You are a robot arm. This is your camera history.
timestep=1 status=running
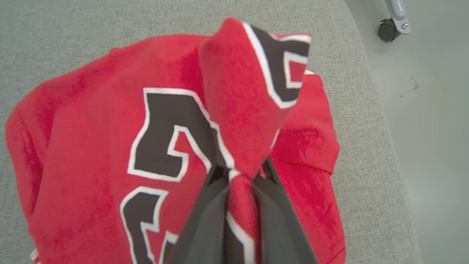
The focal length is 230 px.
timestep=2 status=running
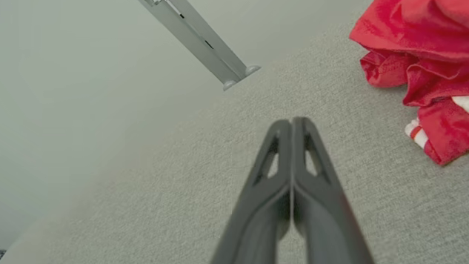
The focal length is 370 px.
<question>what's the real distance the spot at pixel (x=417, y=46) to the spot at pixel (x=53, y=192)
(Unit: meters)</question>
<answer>1.134</answer>
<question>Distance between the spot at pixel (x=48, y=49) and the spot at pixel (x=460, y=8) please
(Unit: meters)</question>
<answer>0.870</answer>
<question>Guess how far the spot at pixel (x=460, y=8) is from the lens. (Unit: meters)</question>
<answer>0.169</answer>
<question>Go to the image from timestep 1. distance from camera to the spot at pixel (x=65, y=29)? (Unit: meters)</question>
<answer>0.212</answer>
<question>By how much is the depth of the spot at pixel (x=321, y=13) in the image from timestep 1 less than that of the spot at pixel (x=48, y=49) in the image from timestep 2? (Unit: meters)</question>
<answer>0.599</answer>
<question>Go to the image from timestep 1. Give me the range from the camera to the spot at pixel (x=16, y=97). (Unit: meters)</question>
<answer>0.189</answer>
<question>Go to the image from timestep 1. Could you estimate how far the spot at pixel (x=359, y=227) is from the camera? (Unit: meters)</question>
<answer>0.178</answer>
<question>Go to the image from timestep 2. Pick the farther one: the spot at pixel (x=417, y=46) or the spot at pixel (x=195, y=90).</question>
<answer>spot at pixel (x=195, y=90)</answer>
